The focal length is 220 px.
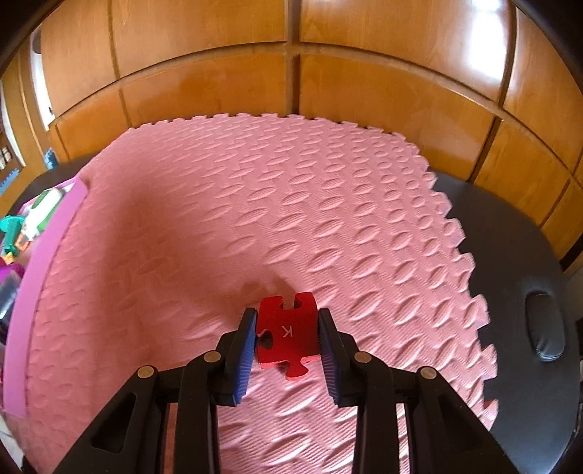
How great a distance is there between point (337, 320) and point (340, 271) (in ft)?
0.119

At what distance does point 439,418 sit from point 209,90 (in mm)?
477

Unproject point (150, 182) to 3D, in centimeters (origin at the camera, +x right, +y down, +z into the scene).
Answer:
(-16.0, -8.5, 21.8)

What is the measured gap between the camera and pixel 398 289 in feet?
0.477

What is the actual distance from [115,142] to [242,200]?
0.381m

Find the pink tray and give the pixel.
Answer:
[47,251]

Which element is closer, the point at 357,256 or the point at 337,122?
the point at 357,256

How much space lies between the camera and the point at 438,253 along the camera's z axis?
166 mm

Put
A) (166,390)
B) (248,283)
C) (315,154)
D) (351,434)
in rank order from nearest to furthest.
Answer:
1. (166,390)
2. (351,434)
3. (248,283)
4. (315,154)

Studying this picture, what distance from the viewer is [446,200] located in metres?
0.214

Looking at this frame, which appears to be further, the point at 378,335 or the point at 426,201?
the point at 426,201

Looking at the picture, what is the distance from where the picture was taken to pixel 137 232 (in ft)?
0.563

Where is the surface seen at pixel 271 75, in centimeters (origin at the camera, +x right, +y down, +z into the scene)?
(-2.5, -29.6, 28.3)

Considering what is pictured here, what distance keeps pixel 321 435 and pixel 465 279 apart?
168 millimetres

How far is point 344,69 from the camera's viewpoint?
256 millimetres

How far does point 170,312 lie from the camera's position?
131 mm

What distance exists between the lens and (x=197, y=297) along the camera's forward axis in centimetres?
13.9

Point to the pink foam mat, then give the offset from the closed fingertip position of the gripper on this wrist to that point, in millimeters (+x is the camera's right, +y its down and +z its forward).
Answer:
[254,204], offset (-29, -81, 63)

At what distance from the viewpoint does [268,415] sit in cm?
9.7
